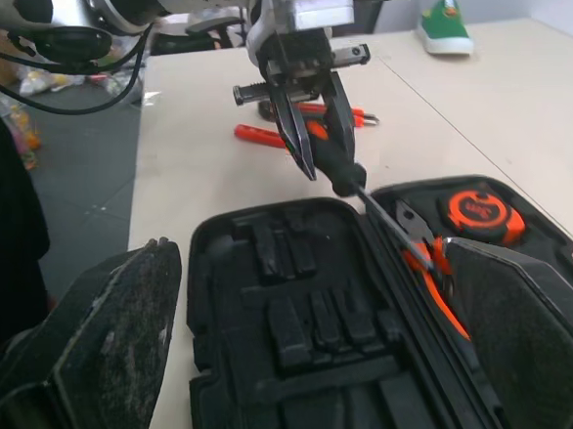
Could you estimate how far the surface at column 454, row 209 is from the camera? 12.8 inches, roughly.
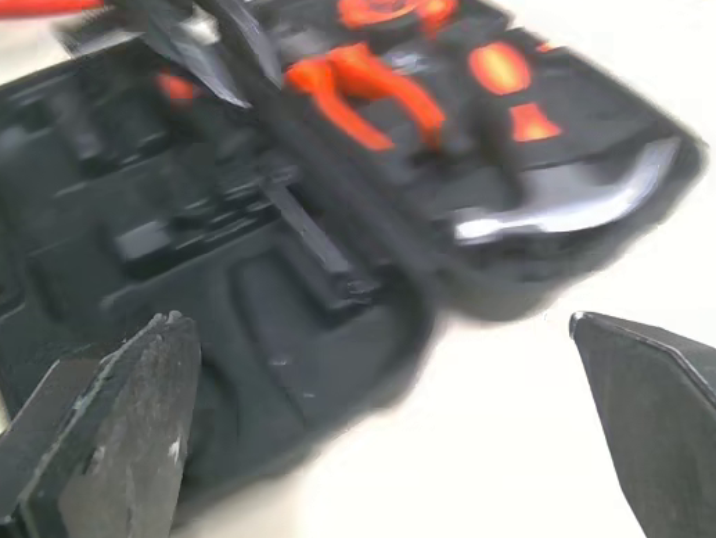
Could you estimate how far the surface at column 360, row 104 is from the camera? 10.9 inches, roughly.
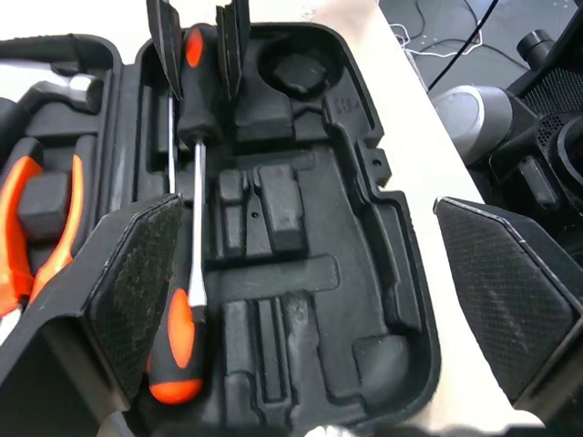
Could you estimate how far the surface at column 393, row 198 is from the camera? 7.4 inches, roughly.
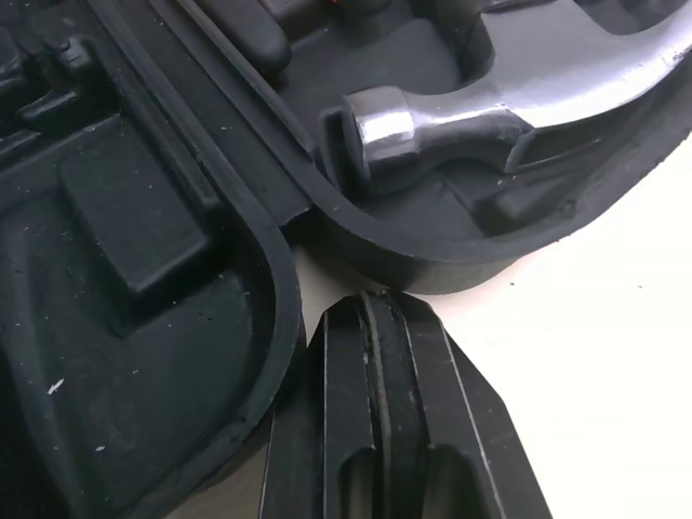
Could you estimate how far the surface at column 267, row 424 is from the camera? 2.6 inches, roughly.
